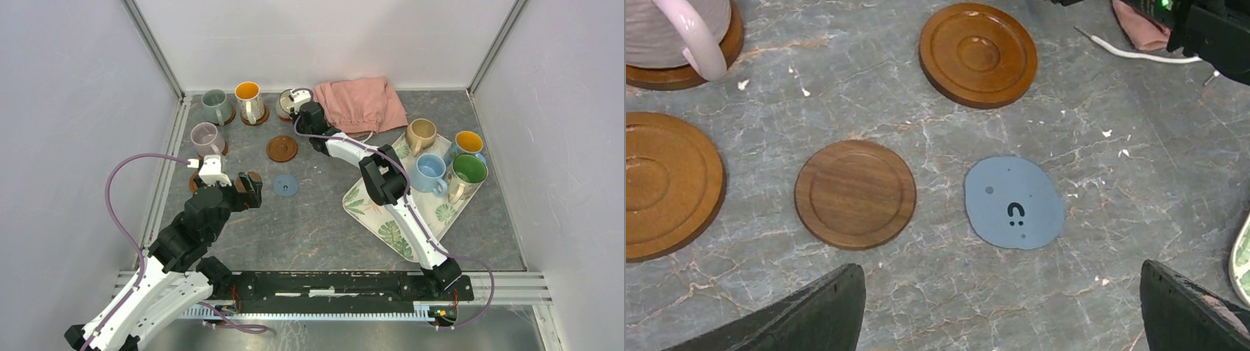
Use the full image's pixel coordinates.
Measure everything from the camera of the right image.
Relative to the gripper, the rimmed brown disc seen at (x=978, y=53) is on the left.
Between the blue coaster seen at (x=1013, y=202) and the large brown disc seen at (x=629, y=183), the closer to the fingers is the blue coaster.
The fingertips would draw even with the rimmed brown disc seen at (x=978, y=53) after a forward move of 31 cm.
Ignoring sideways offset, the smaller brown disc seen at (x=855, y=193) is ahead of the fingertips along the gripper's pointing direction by 16 cm.
